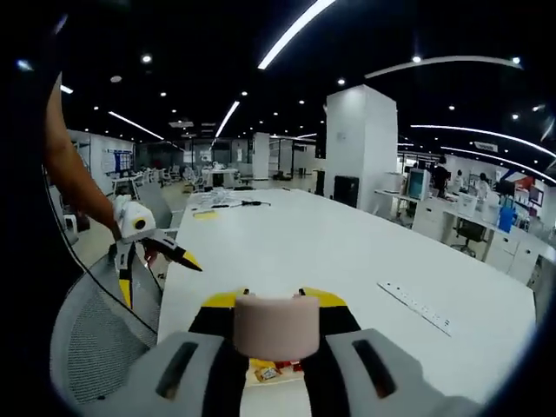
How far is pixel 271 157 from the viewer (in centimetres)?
603.6

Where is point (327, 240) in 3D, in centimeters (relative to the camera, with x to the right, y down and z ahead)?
(22.6, 12.7, 76.5)

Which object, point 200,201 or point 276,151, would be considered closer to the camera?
point 200,201

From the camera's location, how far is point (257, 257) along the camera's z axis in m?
0.611

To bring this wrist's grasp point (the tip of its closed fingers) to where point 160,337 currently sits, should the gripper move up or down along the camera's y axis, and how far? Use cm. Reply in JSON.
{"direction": "down", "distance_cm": 20.1}

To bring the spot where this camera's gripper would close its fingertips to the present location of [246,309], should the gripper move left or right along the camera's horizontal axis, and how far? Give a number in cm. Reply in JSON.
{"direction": "left", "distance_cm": 2.2}

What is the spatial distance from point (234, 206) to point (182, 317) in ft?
3.221

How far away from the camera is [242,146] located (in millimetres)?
6235

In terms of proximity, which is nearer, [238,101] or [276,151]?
[238,101]

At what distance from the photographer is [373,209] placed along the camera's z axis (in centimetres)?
293.8

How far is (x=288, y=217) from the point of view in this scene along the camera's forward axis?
3.474 ft

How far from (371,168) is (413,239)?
2.345m

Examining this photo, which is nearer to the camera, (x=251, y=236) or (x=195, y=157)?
(x=251, y=236)

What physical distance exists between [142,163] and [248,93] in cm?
507.6

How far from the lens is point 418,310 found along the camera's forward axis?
12.27 inches

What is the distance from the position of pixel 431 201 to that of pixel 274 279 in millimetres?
2402

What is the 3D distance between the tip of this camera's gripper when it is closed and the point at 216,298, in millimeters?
58

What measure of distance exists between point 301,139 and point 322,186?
2.619m

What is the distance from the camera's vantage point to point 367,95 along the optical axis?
237.3cm

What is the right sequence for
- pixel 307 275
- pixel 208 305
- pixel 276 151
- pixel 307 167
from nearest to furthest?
pixel 208 305
pixel 307 275
pixel 307 167
pixel 276 151

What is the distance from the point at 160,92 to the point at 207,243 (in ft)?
14.239

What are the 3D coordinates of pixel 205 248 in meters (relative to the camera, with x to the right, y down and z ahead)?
(-0.264, 0.143, 0.644)

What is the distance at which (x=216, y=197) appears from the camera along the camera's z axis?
1.349 meters

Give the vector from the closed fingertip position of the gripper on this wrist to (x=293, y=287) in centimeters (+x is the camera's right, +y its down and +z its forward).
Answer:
(3.6, 15.1, 33.1)

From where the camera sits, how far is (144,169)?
5646 millimetres

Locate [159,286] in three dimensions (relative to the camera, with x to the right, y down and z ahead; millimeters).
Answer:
(-318, 206, 398)

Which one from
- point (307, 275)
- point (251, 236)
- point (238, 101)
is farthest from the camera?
point (238, 101)
